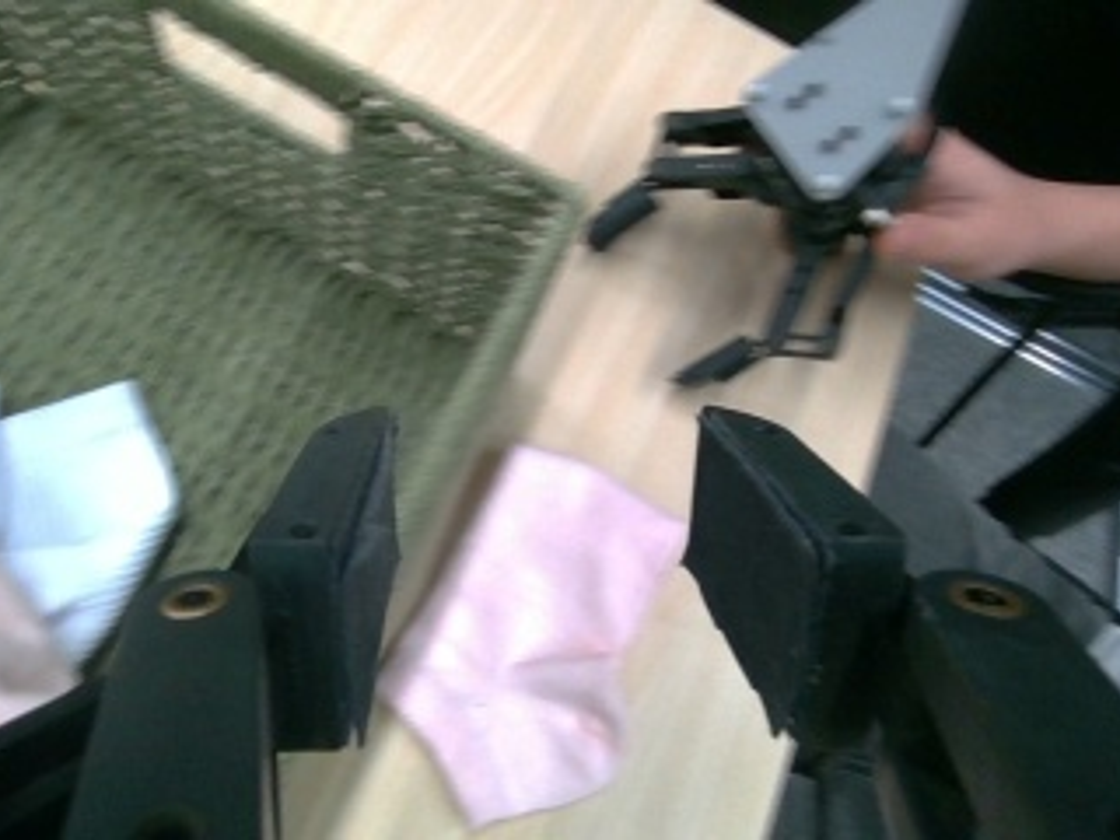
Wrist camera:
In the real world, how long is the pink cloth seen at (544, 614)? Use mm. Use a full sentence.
Tip to tip, the pink cloth seen at (544, 614) measures about 142 millimetres.

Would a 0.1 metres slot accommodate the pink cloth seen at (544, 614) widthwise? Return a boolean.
true

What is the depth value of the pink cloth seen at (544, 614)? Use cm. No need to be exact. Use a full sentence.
Relative to the camera, the pink cloth seen at (544, 614) sits at a depth of 31 centimetres.

